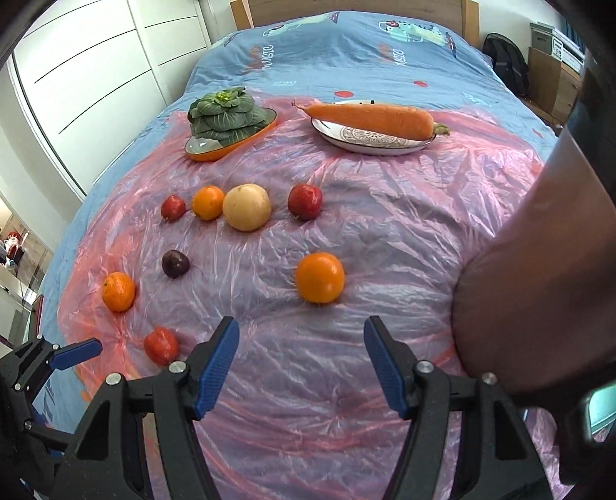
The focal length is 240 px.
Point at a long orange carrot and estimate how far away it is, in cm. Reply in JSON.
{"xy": [407, 122], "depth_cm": 25.4}
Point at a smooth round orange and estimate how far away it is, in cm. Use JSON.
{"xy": [319, 273], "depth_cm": 16.9}
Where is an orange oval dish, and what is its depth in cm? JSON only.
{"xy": [215, 155], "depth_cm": 31.4}
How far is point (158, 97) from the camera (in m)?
0.885
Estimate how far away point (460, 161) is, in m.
0.217
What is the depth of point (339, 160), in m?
0.267
